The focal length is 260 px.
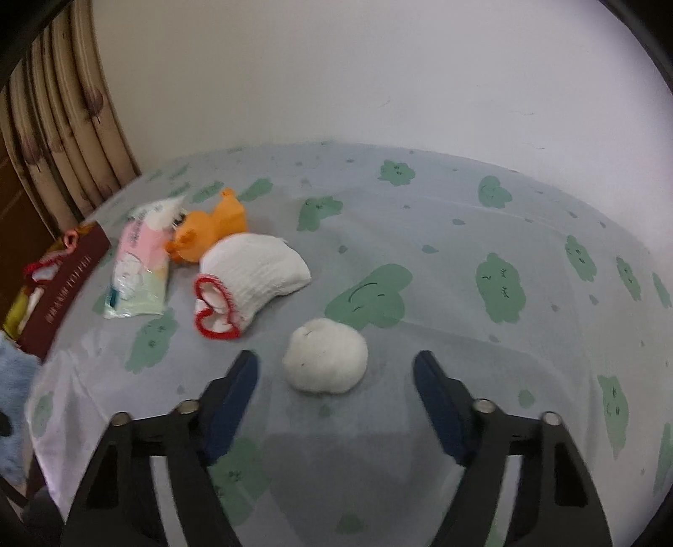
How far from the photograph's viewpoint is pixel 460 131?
27.1cm

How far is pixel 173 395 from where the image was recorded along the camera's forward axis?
0.436 ft

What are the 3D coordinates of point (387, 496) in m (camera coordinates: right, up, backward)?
(0.024, -0.098, -0.090)

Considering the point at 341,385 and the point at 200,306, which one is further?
the point at 200,306

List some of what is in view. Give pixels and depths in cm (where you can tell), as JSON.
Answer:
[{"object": "orange plush toy", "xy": [210, 229], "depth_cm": 19.5}, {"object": "red cuff", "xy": [227, 334], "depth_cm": 15.5}, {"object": "dark red box", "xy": [63, 286]}, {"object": "white soft ball", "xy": [325, 356], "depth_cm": 11.6}, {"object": "curtain", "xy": [63, 126]}]

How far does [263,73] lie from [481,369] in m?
0.48

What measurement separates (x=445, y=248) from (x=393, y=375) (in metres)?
0.12

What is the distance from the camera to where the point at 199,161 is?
44.5 centimetres

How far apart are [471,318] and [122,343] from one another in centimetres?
27.4

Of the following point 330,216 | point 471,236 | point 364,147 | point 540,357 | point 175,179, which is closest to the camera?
point 540,357

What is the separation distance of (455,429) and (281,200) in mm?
269

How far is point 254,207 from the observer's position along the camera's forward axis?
0.891 ft

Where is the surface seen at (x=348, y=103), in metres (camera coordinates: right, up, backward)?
(0.019, 0.268, -0.309)

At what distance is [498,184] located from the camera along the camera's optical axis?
0.25 metres

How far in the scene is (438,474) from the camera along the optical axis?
0.304 ft

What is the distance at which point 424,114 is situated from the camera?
0.28 m

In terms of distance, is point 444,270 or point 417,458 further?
point 444,270

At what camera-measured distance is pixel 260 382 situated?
0.14m
